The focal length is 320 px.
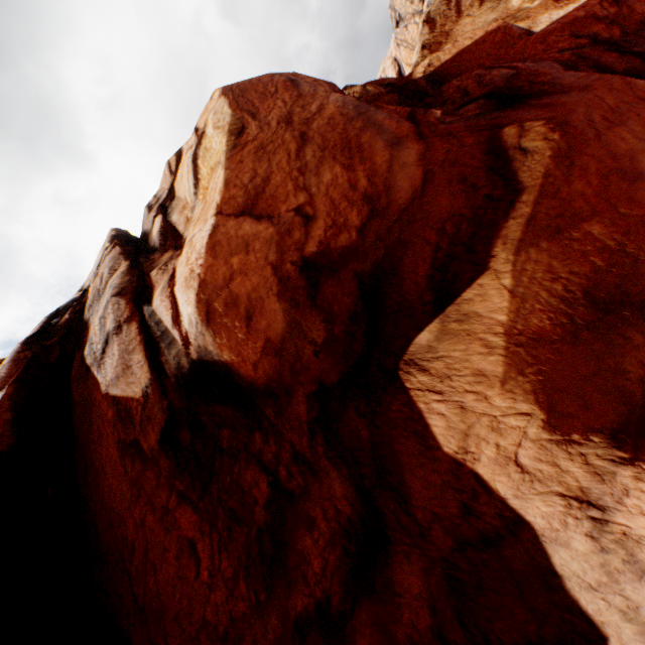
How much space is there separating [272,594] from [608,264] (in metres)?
3.82

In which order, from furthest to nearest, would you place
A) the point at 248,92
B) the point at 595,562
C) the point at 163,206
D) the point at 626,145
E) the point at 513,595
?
the point at 163,206, the point at 248,92, the point at 626,145, the point at 513,595, the point at 595,562

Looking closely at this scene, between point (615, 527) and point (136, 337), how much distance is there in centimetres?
432

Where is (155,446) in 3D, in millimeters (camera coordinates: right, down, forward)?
(-1769, 1320, 3420)

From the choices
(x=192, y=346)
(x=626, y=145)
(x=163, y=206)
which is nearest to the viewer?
(x=626, y=145)

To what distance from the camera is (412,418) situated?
8.61ft

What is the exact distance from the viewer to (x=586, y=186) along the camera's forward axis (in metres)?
2.36

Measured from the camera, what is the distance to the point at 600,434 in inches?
67.6

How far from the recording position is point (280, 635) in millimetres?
2844

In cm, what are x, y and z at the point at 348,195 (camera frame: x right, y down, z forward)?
(27, -132, 334)

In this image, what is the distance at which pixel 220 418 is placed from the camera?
11.0 ft

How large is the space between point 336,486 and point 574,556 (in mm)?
1744

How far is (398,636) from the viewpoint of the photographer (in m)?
2.43

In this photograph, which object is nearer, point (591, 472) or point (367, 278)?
point (591, 472)

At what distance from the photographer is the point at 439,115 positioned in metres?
3.60

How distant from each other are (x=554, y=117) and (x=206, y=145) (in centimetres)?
425

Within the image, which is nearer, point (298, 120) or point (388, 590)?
point (388, 590)

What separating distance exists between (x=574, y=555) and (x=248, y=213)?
11.9 feet

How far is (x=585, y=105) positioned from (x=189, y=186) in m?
4.92

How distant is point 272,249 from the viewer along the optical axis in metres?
3.21

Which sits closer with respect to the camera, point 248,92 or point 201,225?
point 201,225

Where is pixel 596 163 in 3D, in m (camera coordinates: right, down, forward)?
(2.00, -1.16, 2.36)

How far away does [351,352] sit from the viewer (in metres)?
3.23
